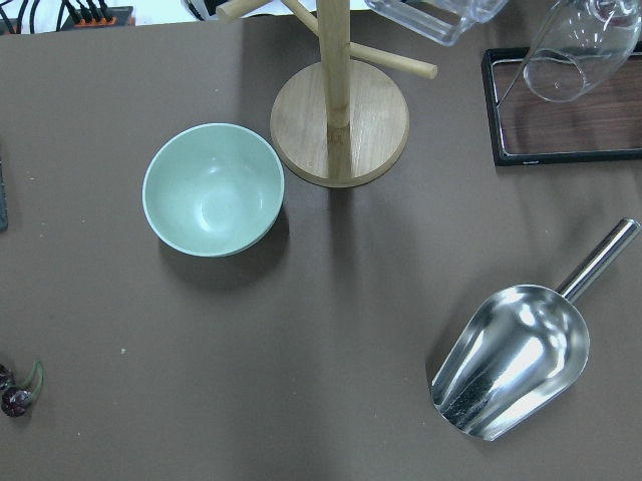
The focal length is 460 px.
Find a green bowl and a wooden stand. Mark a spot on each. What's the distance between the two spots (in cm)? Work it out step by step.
Green bowl: pixel (213, 191), depth: about 48.3 cm
Wooden stand: pixel (341, 120), depth: about 47.9 cm
Difference in the image plane: about 15.2 cm
Depth difference = 48.3 - 47.9 = 0.4 cm
Distance = sqrt(difference in the image plane^2 + depth difference^2) = sqrt(15.2^2 + 0.4^2) = 15.2 cm
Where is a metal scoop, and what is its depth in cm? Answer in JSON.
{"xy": [513, 361], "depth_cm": 41.4}
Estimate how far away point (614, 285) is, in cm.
44.8
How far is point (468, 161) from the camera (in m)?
0.49
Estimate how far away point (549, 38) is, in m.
0.41
